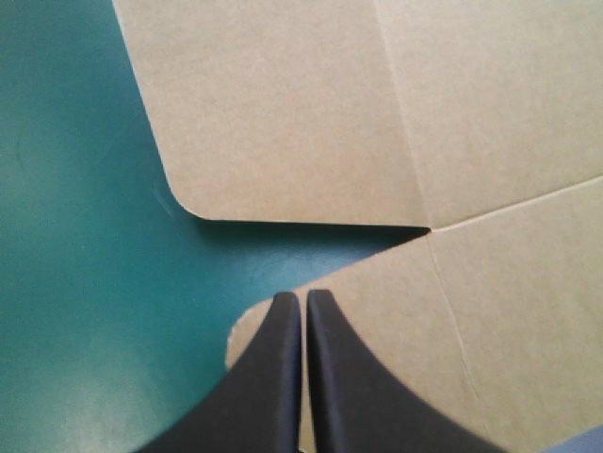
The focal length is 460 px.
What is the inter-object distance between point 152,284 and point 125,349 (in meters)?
0.029

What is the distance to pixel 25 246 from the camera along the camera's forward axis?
215mm

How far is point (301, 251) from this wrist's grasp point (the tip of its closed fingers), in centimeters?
9.4

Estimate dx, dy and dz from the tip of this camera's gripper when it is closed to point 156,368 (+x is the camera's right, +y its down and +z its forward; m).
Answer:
(-0.062, 0.039, 0.080)

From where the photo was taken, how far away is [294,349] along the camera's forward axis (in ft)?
0.294

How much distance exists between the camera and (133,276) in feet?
0.692

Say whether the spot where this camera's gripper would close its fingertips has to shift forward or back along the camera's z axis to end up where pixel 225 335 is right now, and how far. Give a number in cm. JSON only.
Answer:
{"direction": "forward", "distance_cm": 8.4}

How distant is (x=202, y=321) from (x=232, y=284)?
2.0 centimetres

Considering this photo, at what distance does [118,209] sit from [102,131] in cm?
4.2

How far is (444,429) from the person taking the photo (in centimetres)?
6.2

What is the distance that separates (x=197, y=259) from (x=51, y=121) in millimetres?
103

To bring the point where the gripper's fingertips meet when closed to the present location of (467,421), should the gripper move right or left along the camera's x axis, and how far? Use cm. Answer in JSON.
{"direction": "right", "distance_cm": 6.5}

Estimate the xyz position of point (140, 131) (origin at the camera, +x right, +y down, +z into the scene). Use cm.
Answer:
(-7.8, -3.5, 23.1)

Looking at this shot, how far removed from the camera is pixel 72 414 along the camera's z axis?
195 millimetres

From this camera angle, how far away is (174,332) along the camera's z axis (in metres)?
0.204

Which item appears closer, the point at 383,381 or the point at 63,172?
the point at 383,381

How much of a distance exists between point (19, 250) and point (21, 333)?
1.46 inches

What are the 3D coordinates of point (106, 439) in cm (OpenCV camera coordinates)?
(-7.8, 9.6, 19.2)

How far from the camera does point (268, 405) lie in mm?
70

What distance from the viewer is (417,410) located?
68mm

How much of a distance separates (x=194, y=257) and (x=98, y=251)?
44 mm

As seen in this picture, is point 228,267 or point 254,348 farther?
point 228,267

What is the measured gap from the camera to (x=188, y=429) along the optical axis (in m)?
0.064

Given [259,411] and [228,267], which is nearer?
[259,411]

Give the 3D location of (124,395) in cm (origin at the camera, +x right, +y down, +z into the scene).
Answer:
(-7.2, 8.1, 19.7)
